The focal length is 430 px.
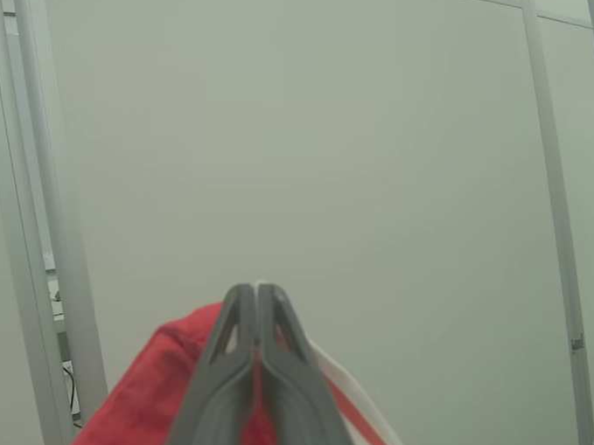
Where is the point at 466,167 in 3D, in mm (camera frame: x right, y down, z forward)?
(320, -104, 858)

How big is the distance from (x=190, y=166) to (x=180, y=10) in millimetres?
205

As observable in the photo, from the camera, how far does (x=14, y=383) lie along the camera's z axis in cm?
42.4

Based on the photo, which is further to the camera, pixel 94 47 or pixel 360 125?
pixel 360 125

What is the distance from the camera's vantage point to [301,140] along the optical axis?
0.670 metres

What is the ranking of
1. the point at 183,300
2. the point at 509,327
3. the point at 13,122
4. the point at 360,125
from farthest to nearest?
the point at 509,327, the point at 360,125, the point at 183,300, the point at 13,122

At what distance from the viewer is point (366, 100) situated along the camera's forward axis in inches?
29.20

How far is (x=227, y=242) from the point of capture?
58.7 centimetres

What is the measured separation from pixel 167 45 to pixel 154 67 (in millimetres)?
36

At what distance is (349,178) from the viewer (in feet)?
2.333

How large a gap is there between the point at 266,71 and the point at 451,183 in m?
0.408

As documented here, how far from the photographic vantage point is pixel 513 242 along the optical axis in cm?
91.3

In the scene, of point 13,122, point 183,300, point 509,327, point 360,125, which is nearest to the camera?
point 13,122

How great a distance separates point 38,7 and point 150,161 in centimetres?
20.4

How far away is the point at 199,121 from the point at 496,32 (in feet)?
2.231

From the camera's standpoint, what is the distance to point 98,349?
0.481 metres

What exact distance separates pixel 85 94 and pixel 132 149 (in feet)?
0.264

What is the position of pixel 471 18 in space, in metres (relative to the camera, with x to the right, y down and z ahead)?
(0.335, -0.392, 0.891)

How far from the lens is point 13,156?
0.457 meters

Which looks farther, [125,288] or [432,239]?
[432,239]

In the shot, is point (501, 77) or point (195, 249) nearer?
point (195, 249)

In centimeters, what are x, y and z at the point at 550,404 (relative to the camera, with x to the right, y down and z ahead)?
(54.3, 39.0, 92.3)

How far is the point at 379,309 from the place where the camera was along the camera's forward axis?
711 mm
